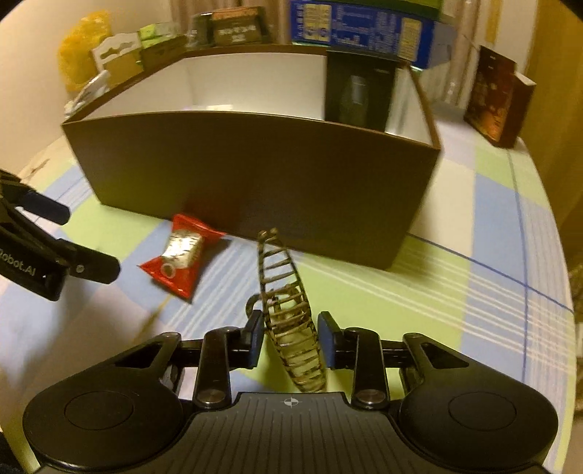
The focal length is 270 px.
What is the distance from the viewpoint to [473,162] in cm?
32.3

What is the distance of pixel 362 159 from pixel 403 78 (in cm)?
23.6

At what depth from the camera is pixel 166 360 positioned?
70 mm

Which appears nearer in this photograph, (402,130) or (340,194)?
(340,194)

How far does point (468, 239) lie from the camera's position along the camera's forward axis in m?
0.237

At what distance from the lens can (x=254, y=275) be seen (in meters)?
0.216

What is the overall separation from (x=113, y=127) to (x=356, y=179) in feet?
0.647

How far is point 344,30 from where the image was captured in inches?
13.78

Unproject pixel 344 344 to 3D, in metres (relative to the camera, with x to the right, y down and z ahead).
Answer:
(0.019, 0.033, 0.094)

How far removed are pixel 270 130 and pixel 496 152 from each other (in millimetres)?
435

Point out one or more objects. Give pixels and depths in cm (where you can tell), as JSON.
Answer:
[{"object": "red packet", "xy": [180, 255], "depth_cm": 19.9}, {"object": "box", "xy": [254, 175], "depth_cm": 17.9}, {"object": "hair clip", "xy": [287, 306]}]

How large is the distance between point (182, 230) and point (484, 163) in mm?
417

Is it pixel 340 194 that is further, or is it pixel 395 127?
pixel 395 127

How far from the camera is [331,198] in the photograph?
0.576ft

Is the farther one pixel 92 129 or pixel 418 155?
pixel 92 129

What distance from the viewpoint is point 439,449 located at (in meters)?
0.036

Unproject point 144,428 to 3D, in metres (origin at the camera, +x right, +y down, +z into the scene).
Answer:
(-0.030, 0.036, 0.041)

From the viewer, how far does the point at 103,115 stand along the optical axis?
0.770 ft
